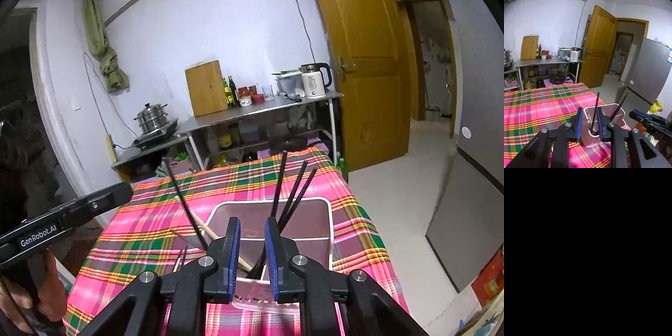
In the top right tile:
depth at the pink plaid cloth located at column 532, row 113 (inches): 11.9
the point at column 577, row 71 camera distance (inches): 56.5
camera-to-open wooden door located at column 598, row 51 distance (inches): 63.4
the point at column 587, row 121 distance from the white plastic utensil holder located at column 622, row 117 (inches): 5.8
measured depth of the point at column 587, row 121 (inches): 8.5
